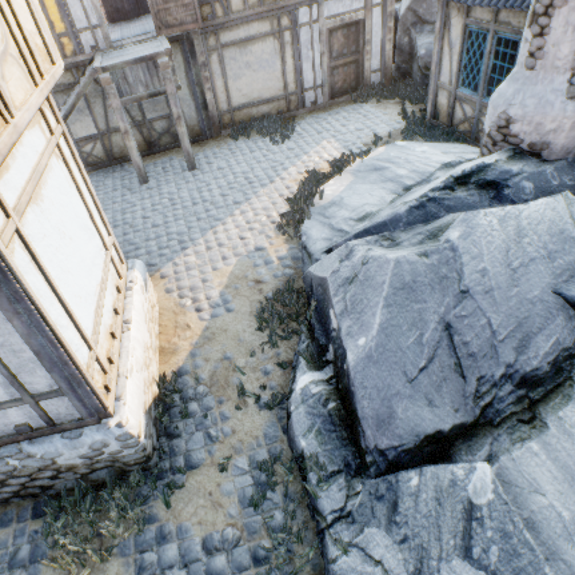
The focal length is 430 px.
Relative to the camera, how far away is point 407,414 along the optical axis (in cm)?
504

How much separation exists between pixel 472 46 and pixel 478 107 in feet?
4.08

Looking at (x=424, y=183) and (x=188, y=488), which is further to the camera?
(x=424, y=183)

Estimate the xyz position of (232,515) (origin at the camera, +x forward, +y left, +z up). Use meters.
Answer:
(4.89, 0.65, -2.61)

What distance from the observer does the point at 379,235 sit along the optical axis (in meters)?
6.35

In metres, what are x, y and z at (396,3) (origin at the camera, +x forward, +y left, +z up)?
(15.22, -3.67, 9.84)

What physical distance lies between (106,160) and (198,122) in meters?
3.05

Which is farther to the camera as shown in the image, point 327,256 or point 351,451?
point 327,256

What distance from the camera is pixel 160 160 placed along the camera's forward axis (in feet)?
40.5

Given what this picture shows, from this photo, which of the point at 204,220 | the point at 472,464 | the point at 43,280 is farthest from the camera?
the point at 204,220

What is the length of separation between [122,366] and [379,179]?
256 inches

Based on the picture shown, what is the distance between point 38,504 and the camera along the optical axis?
509 centimetres

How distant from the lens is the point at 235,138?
12608mm

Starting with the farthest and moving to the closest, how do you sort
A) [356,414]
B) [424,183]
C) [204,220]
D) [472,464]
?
1. [204,220]
2. [424,183]
3. [356,414]
4. [472,464]

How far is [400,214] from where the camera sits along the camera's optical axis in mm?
6475

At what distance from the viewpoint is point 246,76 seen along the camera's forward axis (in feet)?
40.5

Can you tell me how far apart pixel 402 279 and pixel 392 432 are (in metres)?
1.79

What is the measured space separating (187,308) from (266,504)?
3.64 metres

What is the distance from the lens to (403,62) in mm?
14442

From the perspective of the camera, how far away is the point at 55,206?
4.53 meters

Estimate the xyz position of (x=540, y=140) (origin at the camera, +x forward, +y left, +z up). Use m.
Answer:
(6.97, -3.75, 2.22)

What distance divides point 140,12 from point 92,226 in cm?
1302

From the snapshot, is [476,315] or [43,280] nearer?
[43,280]
